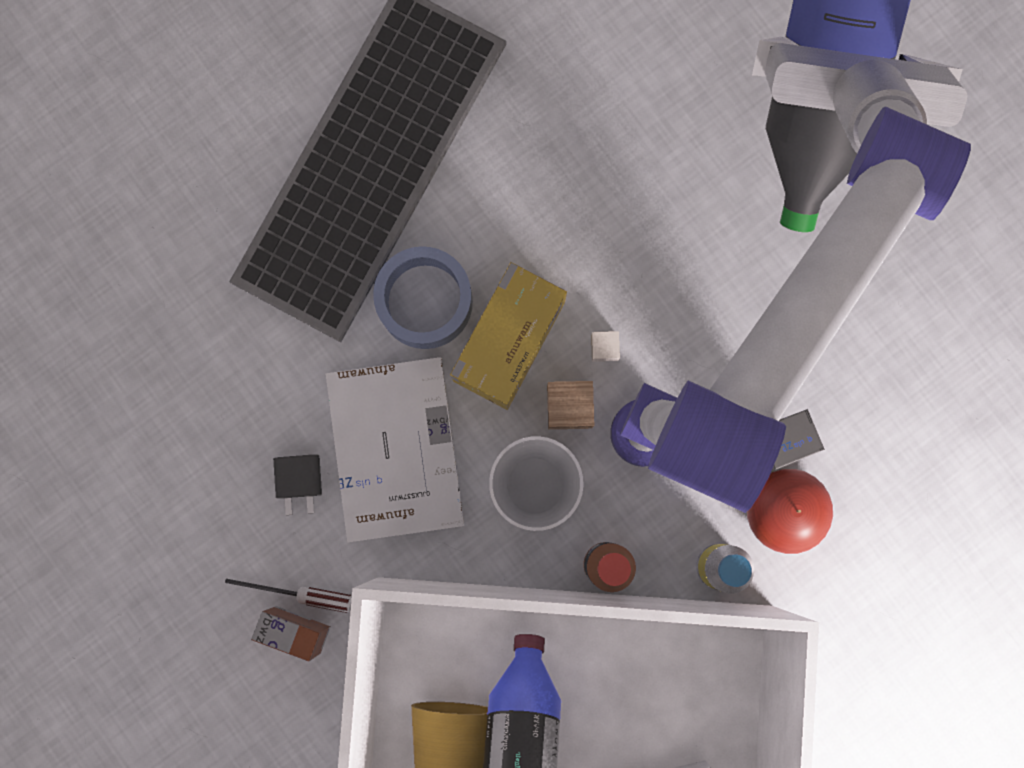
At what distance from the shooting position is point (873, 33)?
107.1 cm

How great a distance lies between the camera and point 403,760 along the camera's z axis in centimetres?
140.7

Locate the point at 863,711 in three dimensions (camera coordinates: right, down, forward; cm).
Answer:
(35.2, 32.8, 141.2)

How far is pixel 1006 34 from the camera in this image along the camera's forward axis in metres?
1.476

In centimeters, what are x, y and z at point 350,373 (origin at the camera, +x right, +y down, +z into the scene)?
(-16.4, -1.1, 143.0)

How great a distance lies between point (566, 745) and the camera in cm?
140.8

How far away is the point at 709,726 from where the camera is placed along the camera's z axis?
140.8cm

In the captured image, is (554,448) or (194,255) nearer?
(554,448)

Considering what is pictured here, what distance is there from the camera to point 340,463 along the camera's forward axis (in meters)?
1.421

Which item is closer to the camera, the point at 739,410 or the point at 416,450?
the point at 739,410

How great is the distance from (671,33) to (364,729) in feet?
2.531

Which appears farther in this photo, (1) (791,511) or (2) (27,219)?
(2) (27,219)

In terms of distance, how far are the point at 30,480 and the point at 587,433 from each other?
570 mm

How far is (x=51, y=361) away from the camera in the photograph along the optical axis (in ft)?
4.757

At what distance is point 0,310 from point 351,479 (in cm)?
40.6

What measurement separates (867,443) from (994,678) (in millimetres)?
265

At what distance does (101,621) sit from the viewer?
142.5cm

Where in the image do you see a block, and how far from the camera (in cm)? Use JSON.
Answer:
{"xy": [605, 346], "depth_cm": 142.1}

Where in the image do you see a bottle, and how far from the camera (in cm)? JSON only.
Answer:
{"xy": [609, 566], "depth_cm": 130.0}
